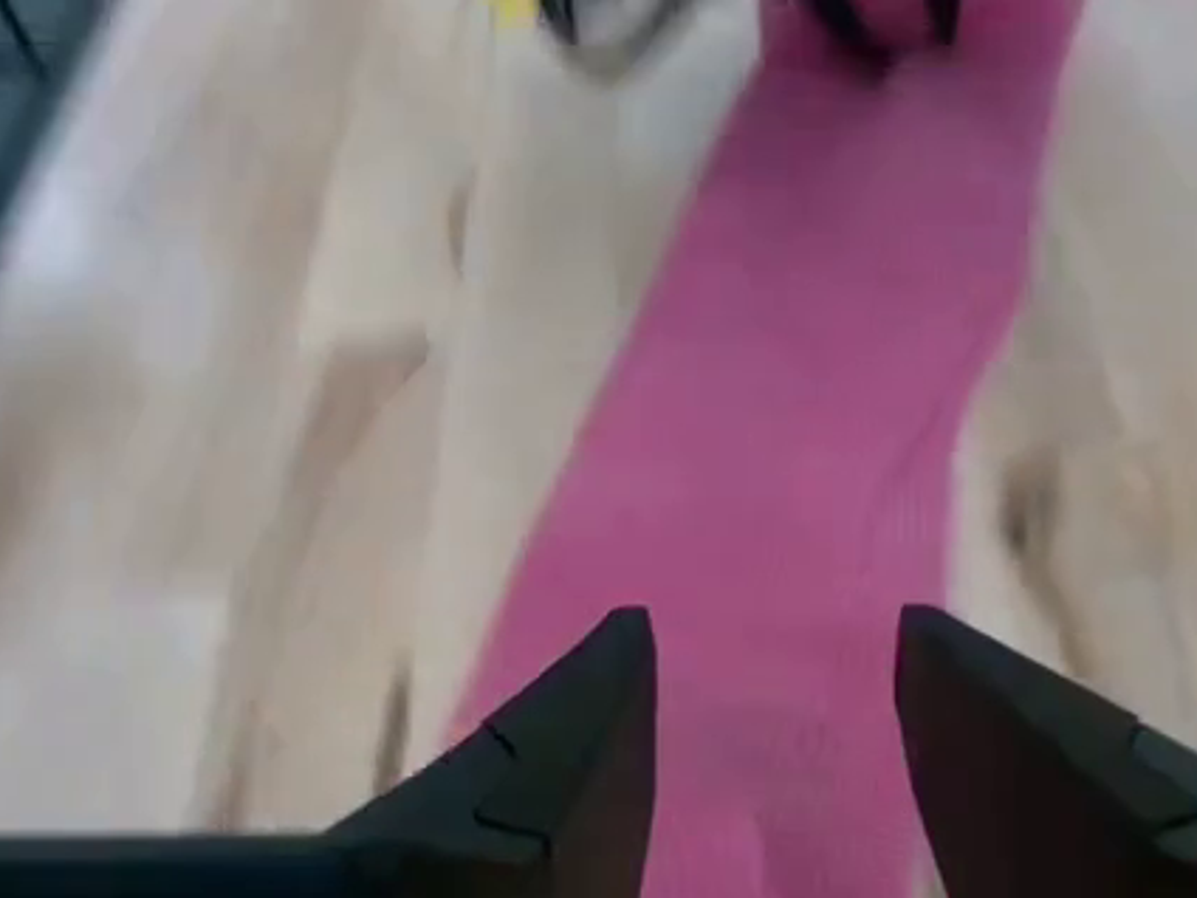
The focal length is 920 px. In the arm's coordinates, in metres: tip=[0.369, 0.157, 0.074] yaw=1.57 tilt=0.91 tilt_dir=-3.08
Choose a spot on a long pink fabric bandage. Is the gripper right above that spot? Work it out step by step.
Long pink fabric bandage: pixel (749, 495)
Spot straight below the gripper: (780, 817)
Error right in the picture: about -0.004 m
Error up in the picture: about 0.074 m
Picture right, in the arm's axes = (cos(yaw), sin(yaw)) = (cos(1.57), sin(1.57)) = (0.001, 1.000)
Picture up, in the arm's axes = (-sin(yaw), cos(yaw)) = (-1.000, 0.001)
Move = error right * picture right + error up * picture up = -0.004 * (0.001, 1.000) + 0.074 * (-1.000, 0.001) = (-0.074, -0.004) m
Target = tip + move = (0.369, 0.157) + (-0.074, -0.004) = (0.295, 0.153) m
Distance to move = sqrt((-0.074)^2 + (-0.004)^2) = 0.074 m
Lined up (within 0.02 m)? 0.074 >= 0.02, so no
